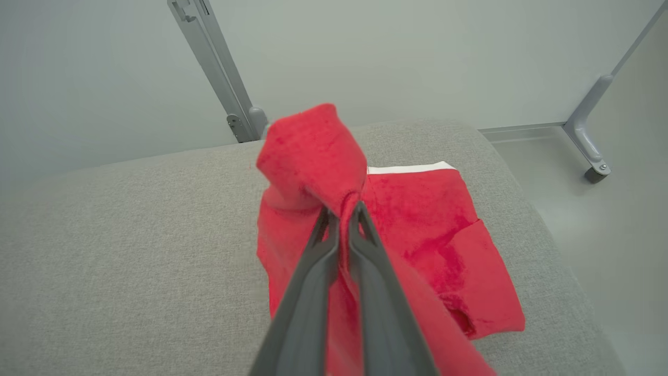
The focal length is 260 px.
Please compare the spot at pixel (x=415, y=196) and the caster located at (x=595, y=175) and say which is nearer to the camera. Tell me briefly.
the spot at pixel (x=415, y=196)
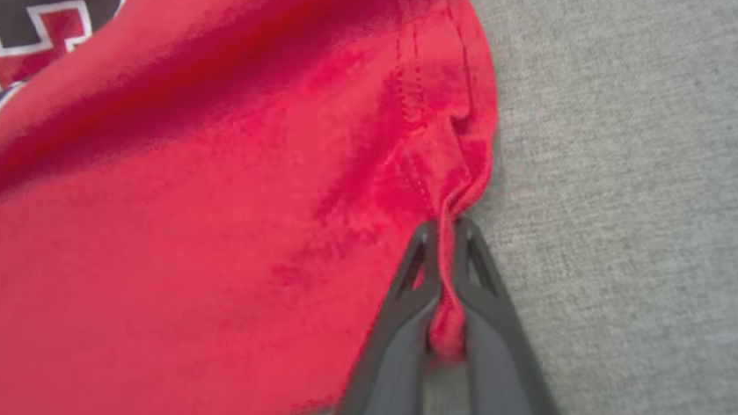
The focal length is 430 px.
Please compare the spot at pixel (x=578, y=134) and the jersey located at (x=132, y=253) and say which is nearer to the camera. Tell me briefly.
the spot at pixel (x=578, y=134)
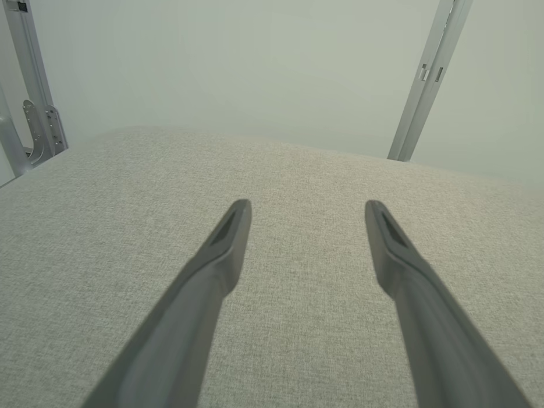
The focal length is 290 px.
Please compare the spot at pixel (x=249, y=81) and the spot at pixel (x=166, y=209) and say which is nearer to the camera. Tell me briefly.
the spot at pixel (x=166, y=209)
